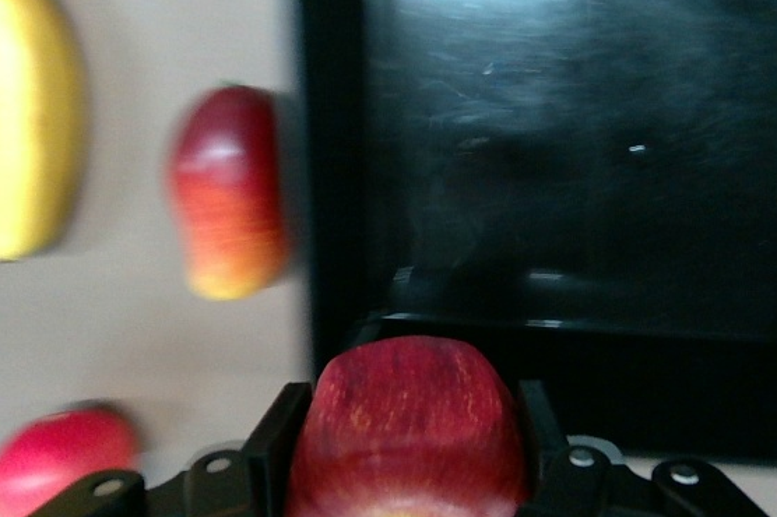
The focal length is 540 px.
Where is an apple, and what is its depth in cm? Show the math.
Location: (404, 433)
Opposite edges: (299, 433), (523, 433)
Size in the image = 523 - 299 = 224 px
Physical size ≈ 5.4 cm
Distance = focal length × physical size / size in the image = 540 × 5.4 / 224 = 13.0 cm
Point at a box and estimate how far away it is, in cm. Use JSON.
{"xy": [329, 140], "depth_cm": 24.6}
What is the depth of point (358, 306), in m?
0.310
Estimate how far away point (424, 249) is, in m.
0.326
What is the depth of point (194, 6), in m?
0.299
